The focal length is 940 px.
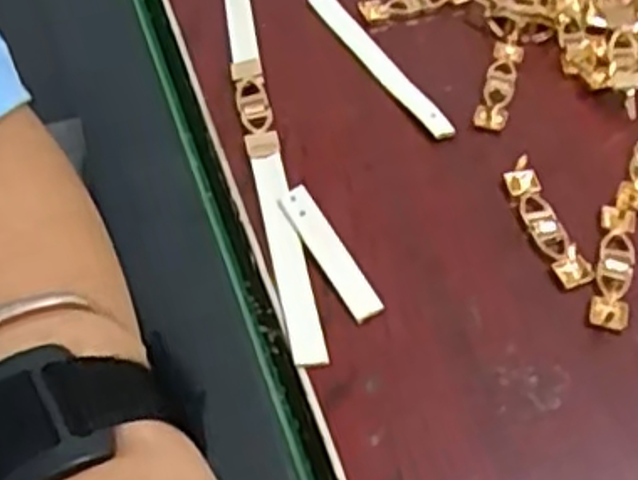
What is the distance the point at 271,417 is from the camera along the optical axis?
28.3 centimetres

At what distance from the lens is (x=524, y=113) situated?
1.177 ft

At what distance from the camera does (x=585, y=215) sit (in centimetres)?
32.2

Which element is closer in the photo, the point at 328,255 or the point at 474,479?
the point at 474,479

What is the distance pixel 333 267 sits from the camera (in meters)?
0.309

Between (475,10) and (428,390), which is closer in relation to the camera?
(428,390)

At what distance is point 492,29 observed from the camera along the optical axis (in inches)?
15.08

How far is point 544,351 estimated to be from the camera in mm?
291

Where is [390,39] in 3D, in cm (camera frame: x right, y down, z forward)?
(3.0, -8.3, 38.6)

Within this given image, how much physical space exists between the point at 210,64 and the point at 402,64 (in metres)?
0.075

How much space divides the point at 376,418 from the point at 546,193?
10.6 centimetres

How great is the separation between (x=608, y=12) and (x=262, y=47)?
148mm

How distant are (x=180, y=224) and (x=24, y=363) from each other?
0.110 m

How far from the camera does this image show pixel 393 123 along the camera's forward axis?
0.349m

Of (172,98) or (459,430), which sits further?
(172,98)

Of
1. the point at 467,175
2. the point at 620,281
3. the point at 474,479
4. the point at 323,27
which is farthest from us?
the point at 323,27

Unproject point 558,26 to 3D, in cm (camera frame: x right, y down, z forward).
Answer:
(9.9, -8.8, 37.8)

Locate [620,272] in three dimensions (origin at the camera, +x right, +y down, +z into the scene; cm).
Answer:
(10.0, 1.1, 30.7)

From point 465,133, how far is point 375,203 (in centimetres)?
5.2

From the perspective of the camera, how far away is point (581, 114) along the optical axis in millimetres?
359

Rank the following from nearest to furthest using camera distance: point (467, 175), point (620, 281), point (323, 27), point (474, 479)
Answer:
point (474, 479) < point (620, 281) < point (467, 175) < point (323, 27)

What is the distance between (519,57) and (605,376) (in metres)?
0.148

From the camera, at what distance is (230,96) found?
355mm
